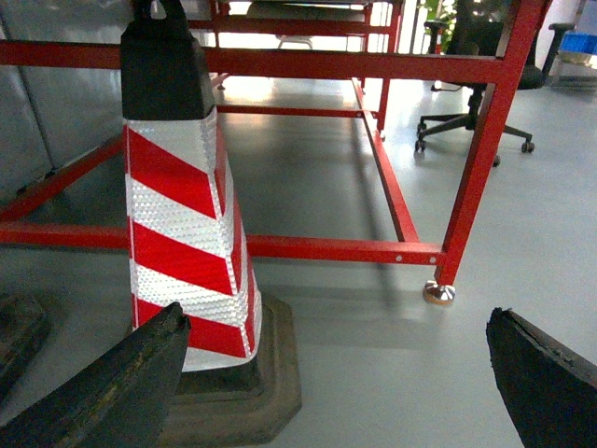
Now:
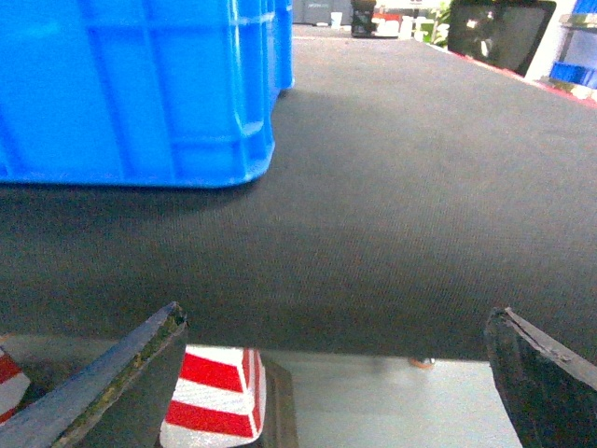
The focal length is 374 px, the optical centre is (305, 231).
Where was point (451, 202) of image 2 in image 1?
out of view
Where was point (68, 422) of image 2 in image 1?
on the gripper
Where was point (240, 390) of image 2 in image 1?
[230, 286]
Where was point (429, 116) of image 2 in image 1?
out of view
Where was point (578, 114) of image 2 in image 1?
out of view
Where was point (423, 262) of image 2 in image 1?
out of view
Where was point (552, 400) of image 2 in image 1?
on the gripper
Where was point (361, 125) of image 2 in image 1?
out of view
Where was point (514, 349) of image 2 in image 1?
on the gripper
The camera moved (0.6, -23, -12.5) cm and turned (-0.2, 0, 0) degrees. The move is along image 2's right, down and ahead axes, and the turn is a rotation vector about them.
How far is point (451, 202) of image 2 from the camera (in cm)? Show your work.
Match in image 1: out of view, so can't triangulate
Depth by eye ≈ 23.2 cm
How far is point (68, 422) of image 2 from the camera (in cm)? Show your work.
Match in image 1: it moves with the camera, so can't triangulate
Depth by eye ≈ 6.0 cm
